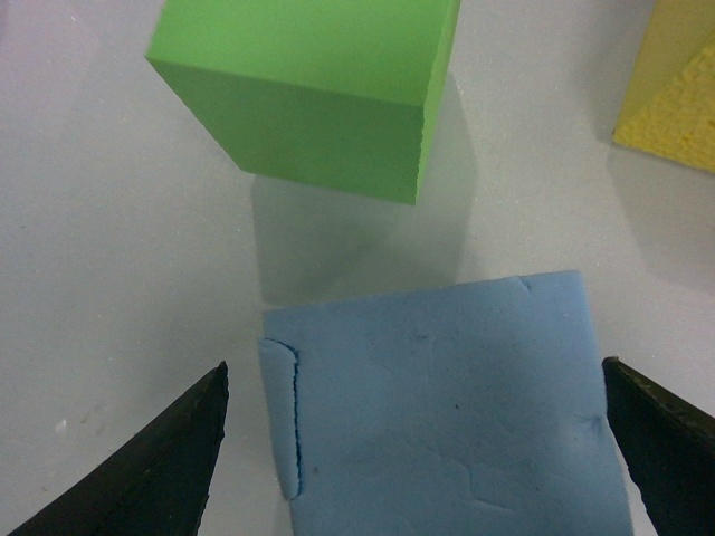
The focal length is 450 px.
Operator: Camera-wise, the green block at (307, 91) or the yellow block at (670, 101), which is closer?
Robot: The green block.
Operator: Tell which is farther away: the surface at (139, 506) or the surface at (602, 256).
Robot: The surface at (602, 256).
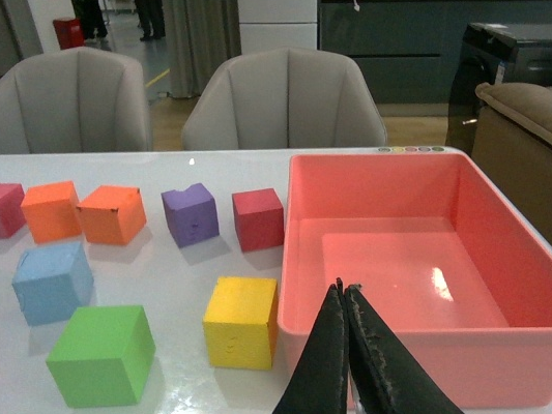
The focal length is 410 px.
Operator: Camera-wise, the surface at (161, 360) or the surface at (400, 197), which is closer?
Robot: The surface at (161, 360).
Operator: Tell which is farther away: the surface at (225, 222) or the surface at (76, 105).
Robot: The surface at (76, 105).
